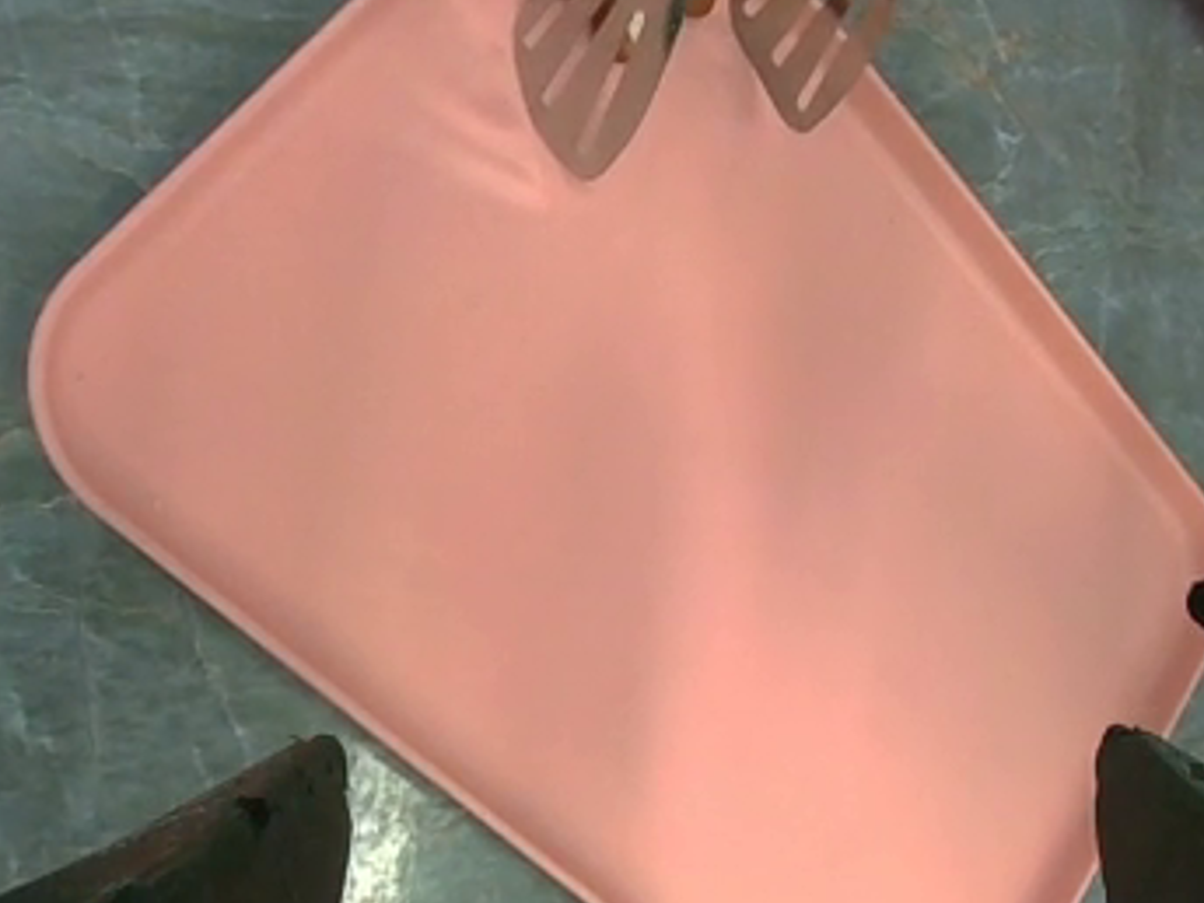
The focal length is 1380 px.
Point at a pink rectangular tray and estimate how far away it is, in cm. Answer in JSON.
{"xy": [694, 498], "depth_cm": 35.3}
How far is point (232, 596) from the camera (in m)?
0.29
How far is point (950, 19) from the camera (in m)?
0.40
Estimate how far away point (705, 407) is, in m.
0.35
